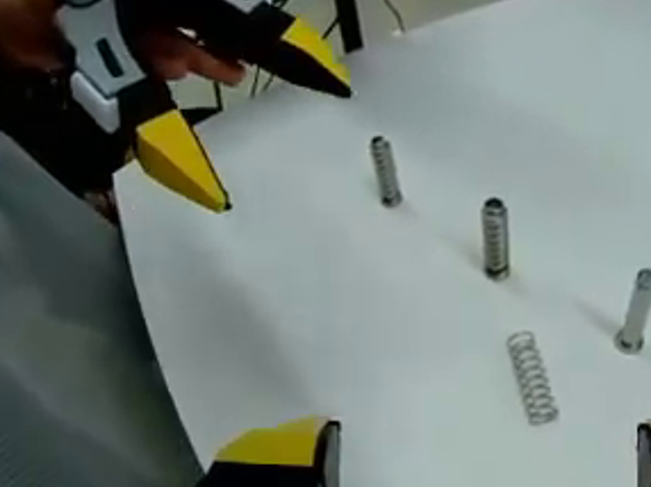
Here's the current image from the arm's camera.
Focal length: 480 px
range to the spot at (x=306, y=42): 23.2 centimeters.
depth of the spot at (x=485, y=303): 28.6 centimeters.
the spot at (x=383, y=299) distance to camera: 31.5 centimeters.
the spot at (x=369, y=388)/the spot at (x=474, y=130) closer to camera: The spot at (x=369, y=388).
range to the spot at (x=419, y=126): 46.4 centimeters.
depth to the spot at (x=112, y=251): 46.9 centimeters.
